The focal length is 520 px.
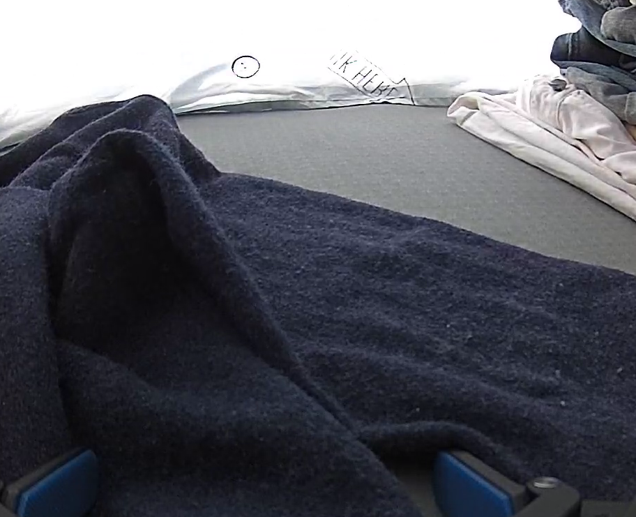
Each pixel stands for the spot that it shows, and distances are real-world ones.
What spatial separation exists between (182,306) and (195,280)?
0.037 feet

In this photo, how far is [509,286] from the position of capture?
0.230m

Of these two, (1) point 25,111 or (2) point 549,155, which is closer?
(2) point 549,155

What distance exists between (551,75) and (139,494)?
464mm

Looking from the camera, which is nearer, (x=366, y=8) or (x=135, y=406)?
(x=135, y=406)

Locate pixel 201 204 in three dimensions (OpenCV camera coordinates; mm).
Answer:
(-43, -21, 188)

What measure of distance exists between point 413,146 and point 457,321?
249 millimetres

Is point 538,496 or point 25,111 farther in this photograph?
point 25,111

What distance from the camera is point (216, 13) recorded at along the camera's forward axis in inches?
18.83

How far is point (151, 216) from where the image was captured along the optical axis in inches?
7.45

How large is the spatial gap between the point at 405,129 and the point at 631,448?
0.370 meters

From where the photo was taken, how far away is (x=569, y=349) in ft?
0.620

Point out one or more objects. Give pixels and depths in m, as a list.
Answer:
- grey table (504, 170): 0.388 m
- navy fleece garment (330, 289): 0.222 m

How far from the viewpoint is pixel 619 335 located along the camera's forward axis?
198 mm

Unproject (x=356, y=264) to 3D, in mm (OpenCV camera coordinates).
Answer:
(17, 3, 238)

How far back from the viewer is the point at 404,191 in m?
0.337

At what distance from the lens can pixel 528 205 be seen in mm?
332

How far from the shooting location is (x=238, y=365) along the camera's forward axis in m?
0.150
